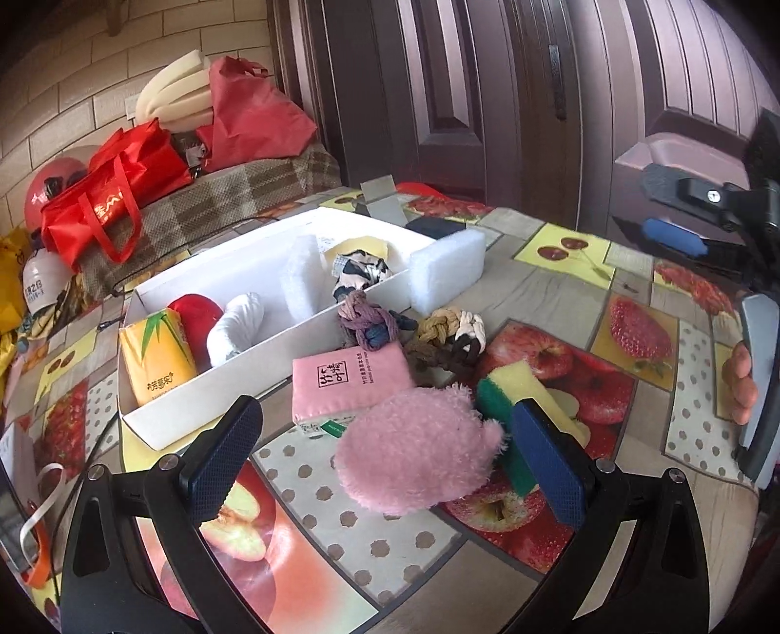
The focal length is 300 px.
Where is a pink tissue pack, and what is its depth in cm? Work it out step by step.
Position in the image: (334, 386)
Edges: (292, 400), (410, 374)
Apparent size = √((410 - 292)² + (400 - 374)²) = 121 px
True size ≈ 6.9 cm
Depth = focal length × true size / apparent size = 300 × 6.9 / 121 = 17.1 cm
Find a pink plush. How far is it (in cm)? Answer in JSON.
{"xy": [420, 450], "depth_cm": 11.2}
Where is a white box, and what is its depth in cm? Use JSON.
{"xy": [247, 263], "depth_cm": 37.0}
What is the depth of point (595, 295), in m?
0.239
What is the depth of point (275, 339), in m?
0.182
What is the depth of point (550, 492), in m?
0.069
